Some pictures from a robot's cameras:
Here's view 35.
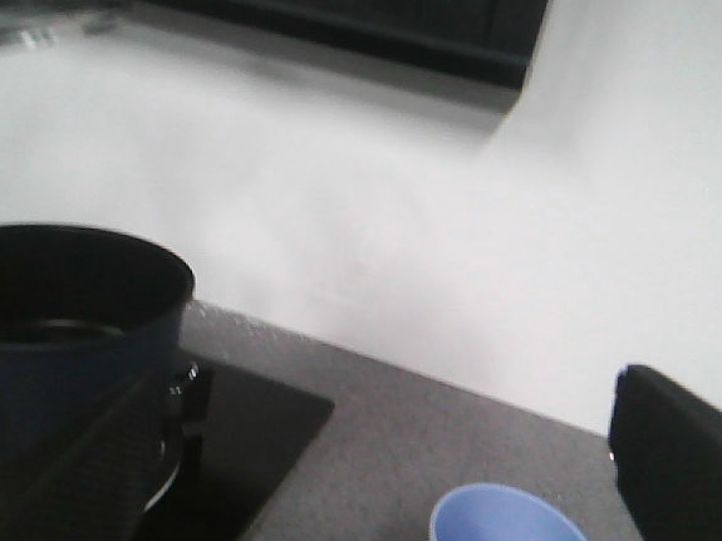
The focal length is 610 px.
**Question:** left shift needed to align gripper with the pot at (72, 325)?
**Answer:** yes

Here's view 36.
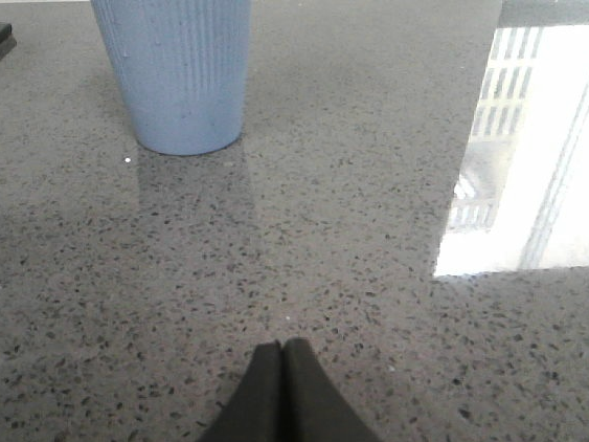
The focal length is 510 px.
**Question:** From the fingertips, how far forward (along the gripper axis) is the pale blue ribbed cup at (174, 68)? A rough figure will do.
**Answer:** Roughly 0.14m.

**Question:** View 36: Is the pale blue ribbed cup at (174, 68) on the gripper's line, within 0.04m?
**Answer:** no

